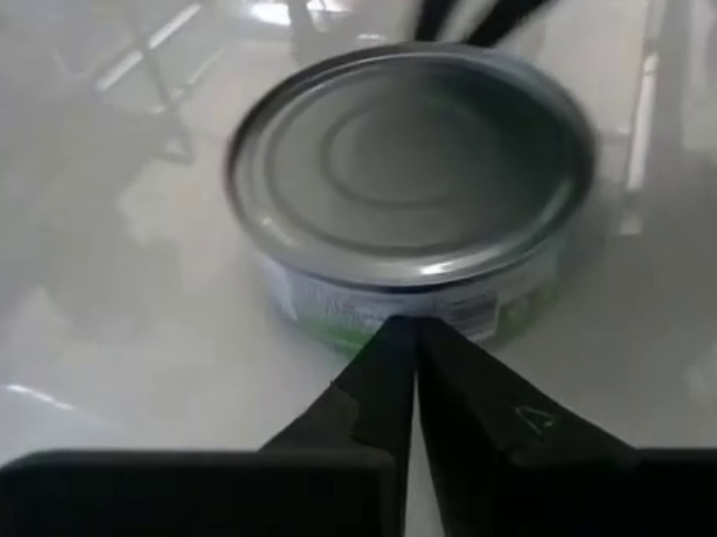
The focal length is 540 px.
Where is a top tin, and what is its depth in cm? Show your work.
Pixel: (411, 163)
Edges: (228, 165), (592, 165)
Span in the image = 592 − 228 = 364 px
True span ≈ 7.9 cm
Depth = focal length × true span ÷ span in the image = 540 × 7.9 ÷ 364 = 11.7 cm
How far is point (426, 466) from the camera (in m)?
0.11
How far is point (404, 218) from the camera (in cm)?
10.8
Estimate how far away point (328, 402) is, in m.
0.07
